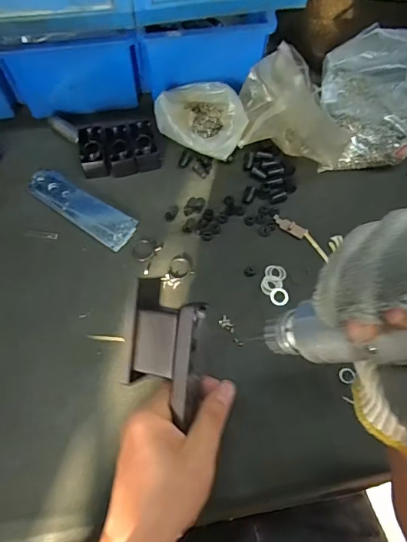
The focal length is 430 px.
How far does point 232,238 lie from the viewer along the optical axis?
0.497 meters

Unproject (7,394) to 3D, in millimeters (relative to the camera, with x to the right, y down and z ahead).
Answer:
(-194, 122, 428)

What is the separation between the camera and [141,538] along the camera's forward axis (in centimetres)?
28.4

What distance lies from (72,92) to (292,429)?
0.456 m

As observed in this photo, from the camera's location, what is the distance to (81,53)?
47.4cm

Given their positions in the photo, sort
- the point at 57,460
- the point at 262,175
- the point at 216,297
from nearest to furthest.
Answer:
the point at 57,460 < the point at 216,297 < the point at 262,175

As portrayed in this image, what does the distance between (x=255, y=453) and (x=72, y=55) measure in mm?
460

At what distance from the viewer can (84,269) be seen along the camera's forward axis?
47.8 centimetres

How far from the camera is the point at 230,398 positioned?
1.136 ft

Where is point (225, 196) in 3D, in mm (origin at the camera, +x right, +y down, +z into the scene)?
(26, -88, 513)

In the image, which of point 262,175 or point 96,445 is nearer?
point 96,445

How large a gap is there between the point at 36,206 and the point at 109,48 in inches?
7.65

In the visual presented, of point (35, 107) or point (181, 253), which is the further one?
point (35, 107)

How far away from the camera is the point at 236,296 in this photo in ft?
1.541

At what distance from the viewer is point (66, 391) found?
429mm

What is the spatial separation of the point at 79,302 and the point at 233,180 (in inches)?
8.97

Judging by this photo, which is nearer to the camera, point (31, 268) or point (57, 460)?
point (57, 460)

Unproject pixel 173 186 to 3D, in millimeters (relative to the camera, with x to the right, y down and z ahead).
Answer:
(-35, -101, 517)

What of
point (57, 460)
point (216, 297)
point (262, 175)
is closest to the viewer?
point (57, 460)

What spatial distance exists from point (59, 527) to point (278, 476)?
20.5cm

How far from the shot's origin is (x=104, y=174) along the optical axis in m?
0.527

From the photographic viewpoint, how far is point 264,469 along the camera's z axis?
1.363 ft
